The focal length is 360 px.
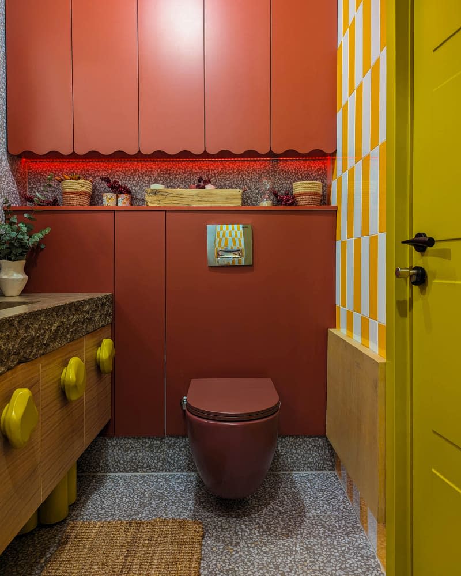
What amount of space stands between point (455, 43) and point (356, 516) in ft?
5.51

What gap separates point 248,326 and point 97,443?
99cm

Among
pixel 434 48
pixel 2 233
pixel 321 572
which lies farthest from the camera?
pixel 2 233

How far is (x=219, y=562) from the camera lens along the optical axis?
4.11 feet

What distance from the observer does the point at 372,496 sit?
1.27 meters

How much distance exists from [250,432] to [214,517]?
45 cm

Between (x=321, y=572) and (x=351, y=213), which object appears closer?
(x=321, y=572)

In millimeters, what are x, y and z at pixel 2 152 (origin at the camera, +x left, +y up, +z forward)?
(1183, 699, 1848)

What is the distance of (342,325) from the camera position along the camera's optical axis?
1767mm

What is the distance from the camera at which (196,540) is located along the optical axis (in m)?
1.34

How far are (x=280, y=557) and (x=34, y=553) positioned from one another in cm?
88

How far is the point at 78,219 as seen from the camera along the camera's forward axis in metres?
1.84

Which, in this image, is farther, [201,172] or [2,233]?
[201,172]

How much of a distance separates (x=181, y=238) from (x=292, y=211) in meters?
0.59

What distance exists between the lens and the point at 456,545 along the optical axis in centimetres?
92

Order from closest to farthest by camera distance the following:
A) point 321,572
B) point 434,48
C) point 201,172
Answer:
point 434,48 → point 321,572 → point 201,172

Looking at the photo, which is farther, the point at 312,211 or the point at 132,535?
the point at 312,211

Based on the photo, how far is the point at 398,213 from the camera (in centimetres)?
118

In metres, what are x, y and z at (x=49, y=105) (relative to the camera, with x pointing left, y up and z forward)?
(0.95, 0.96, 1.87)

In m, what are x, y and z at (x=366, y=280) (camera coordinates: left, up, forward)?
(-0.56, 0.03, 1.46)

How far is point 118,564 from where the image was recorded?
4.03ft

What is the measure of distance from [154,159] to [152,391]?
1.29m

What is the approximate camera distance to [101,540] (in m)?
1.34
